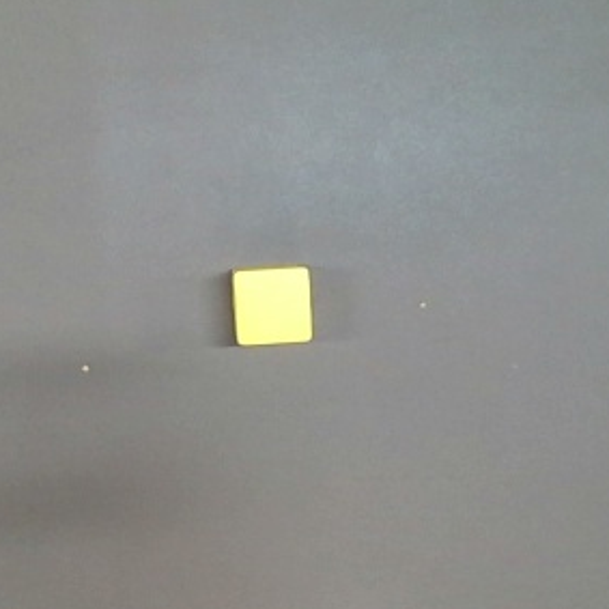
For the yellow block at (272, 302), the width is 5 cm.
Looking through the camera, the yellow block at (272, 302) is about 56 cm away.
